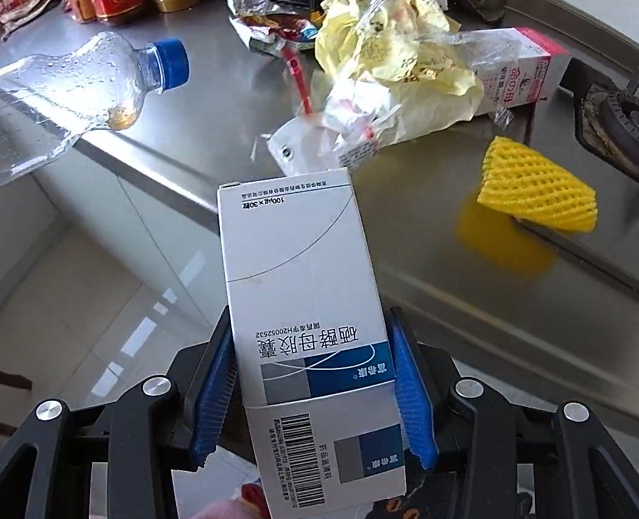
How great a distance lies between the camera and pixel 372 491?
0.100 meters

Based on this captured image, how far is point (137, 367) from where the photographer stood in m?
0.964

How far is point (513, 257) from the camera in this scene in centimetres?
23.7

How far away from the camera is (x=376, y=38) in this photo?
0.245 meters

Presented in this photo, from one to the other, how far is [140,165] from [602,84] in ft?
1.679

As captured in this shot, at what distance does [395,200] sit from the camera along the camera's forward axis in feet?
0.843

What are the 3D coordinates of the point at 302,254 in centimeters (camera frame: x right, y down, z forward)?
(-0.5, -0.2, 11.1)

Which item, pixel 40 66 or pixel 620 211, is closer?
pixel 40 66

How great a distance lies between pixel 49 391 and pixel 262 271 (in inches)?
47.88

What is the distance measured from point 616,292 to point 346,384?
25.4 centimetres

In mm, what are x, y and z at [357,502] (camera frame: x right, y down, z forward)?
(12, 77, 100)

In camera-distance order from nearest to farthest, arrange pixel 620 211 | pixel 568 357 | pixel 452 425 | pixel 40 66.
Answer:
pixel 452 425
pixel 40 66
pixel 568 357
pixel 620 211

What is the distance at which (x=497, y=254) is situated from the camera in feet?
0.781

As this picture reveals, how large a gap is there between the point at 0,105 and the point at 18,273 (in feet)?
4.342

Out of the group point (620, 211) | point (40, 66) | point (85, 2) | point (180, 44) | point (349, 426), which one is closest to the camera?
point (349, 426)

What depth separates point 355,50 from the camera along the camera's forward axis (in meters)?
0.254

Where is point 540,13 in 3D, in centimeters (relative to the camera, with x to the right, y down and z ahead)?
(37.9, -39.9, 44.5)

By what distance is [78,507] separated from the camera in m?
0.053

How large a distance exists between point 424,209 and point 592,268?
146 millimetres

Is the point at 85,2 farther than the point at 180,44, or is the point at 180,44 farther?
the point at 85,2

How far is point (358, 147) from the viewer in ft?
0.732

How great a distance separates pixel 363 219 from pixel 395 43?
0.439 feet

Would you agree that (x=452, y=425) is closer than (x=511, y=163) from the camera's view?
Yes
